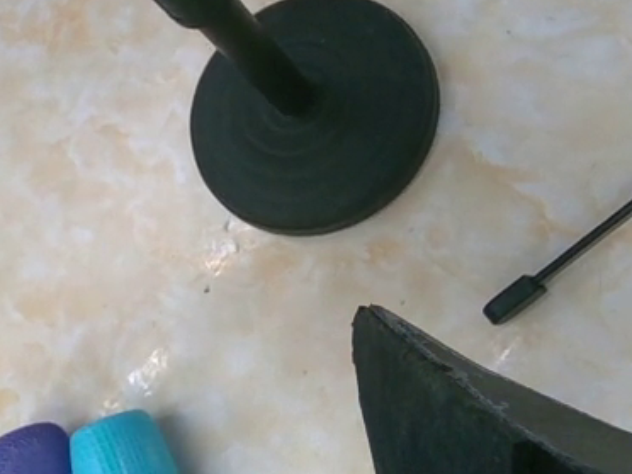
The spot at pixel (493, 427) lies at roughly 4 in from the camera.
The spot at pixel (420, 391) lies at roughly 5 in from the camera.
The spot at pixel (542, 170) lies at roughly 12 in from the camera.
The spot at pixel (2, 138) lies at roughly 16 in from the camera.
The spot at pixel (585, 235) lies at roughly 11 in from the camera.
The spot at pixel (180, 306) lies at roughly 13 in from the camera.
